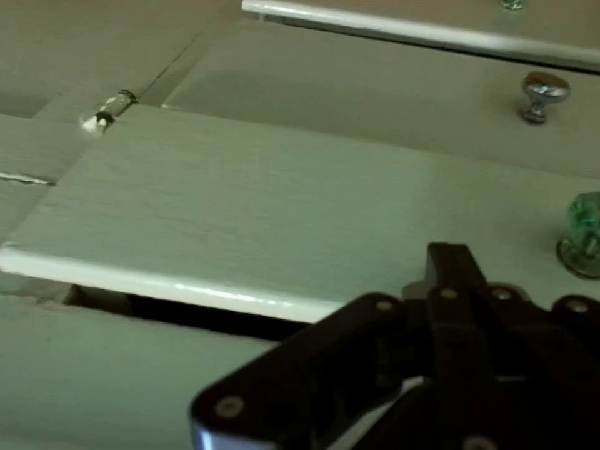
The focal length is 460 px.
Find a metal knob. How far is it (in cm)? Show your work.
Position in the image: (544, 93)
Opposite edges: (544, 122), (545, 73)
Size in pixels = sqrt((545 - 544)^2 + (122 - 73)^2) = 49 px
True size: about 3.1 cm
Distance = focal length * true size / size in pixels = 460 * 3.1 / 49 = 29.1 cm
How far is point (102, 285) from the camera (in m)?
0.166
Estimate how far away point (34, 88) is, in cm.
29.6
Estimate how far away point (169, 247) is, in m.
0.172
